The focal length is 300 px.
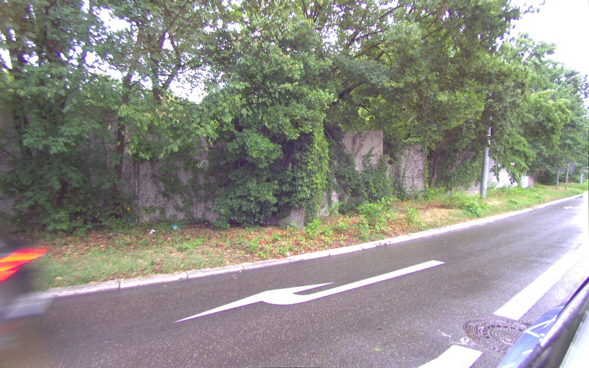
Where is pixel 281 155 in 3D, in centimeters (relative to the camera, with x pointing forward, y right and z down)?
(749, -23, -61)

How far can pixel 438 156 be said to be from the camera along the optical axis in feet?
58.2

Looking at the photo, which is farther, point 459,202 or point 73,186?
point 459,202

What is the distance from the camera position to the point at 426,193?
15.3m

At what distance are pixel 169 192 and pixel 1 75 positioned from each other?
4952 millimetres

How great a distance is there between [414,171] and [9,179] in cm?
1532

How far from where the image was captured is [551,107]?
76.1ft

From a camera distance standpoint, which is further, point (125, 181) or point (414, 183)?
point (414, 183)

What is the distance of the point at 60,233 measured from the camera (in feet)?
21.7

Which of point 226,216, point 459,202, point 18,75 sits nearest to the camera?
point 18,75

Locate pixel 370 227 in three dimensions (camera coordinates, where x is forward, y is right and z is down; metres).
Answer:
(7.80, 2.04, 1.16)

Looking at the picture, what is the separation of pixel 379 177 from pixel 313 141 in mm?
4804

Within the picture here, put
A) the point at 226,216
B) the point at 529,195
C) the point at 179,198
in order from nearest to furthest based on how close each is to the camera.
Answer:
the point at 226,216
the point at 179,198
the point at 529,195

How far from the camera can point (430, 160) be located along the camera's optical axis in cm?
1908

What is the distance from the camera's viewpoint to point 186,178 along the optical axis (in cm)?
956

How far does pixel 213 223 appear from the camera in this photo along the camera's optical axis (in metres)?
8.02

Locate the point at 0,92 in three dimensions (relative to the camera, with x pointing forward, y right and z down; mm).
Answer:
(4581, -4362, -1276)

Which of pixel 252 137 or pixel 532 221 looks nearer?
pixel 252 137

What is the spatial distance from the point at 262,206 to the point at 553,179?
4782cm

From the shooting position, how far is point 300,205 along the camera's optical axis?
8.44 meters

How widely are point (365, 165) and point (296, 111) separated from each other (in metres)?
5.76

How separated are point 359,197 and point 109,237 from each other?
825 cm

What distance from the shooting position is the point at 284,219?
27.3 feet
